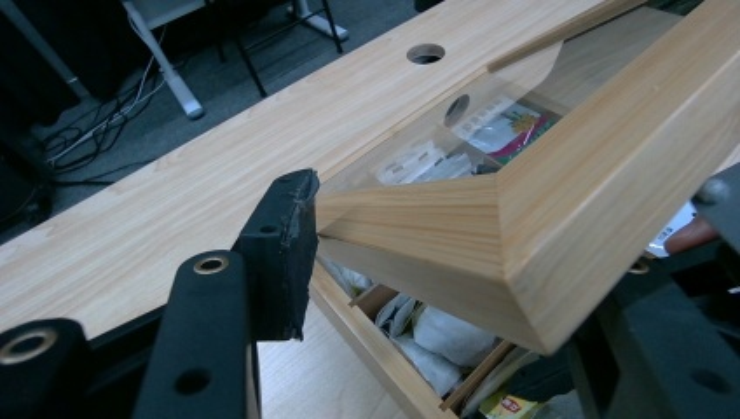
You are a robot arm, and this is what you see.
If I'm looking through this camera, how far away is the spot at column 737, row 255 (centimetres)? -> 12.2 centimetres.
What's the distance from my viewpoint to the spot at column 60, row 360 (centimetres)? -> 5.6 centimetres.
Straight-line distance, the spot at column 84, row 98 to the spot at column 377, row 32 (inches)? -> 56.3 inches.
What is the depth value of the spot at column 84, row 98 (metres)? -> 1.779 metres.
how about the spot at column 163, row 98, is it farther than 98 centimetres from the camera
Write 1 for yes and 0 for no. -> 1
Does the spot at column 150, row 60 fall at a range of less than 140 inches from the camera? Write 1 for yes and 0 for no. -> 1
